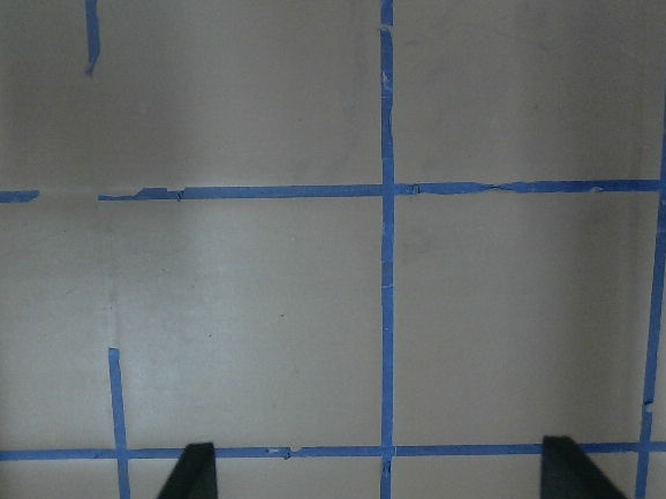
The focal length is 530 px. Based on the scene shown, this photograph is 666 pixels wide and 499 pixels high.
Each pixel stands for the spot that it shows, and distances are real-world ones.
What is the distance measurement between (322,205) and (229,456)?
248mm

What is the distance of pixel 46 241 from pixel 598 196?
1.576 ft

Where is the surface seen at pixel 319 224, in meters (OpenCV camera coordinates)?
(-0.011, -0.022, 0.462)

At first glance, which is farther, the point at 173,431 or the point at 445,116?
the point at 173,431

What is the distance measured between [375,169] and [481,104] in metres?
0.10

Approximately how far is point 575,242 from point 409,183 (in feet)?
0.51

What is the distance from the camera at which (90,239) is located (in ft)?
1.53

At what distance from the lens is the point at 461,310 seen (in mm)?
471

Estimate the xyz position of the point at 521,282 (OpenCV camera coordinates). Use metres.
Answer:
(0.166, 0.029, 0.467)

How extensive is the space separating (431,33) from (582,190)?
0.18m

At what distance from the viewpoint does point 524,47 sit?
439 mm

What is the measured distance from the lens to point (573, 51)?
43.9 cm

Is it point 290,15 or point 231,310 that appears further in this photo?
point 231,310

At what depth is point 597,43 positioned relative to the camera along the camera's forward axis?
438 millimetres

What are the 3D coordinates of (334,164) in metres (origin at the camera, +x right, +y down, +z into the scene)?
(0.002, -0.073, 0.455)

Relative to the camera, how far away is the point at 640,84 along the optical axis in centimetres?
44.2

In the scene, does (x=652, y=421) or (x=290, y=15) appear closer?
(x=290, y=15)

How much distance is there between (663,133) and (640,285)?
132 millimetres

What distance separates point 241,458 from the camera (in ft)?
1.62

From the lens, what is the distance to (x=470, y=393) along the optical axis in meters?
0.48

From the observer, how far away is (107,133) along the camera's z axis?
1.490 feet
